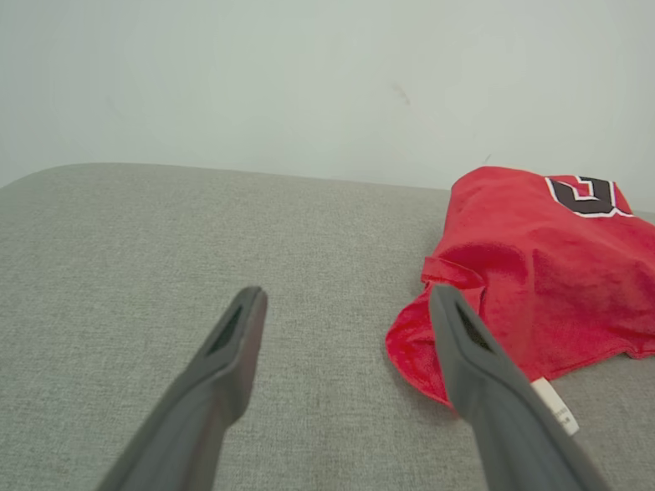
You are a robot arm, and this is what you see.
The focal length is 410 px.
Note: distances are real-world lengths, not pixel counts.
Prompt: Compute the norm of the vector from point (500, 179) to point (647, 372). A rough figure will do. Say it as you would aloud.
Response: fifteen centimetres

Prompt: If I'm looking through this camera, how far away is point (481, 268)? A rough figure will do. Say it as you would aloud.
Response: twenty-four centimetres

Prompt: Distance from point (455, 425) to point (481, 268)? A rough figure will do. Say it as you would aloud.
Response: nine centimetres

Prompt: What's the z-distance of point (202, 253) from the camera? A rough figure will do. Say it as you would aloud.
Response: thirty centimetres

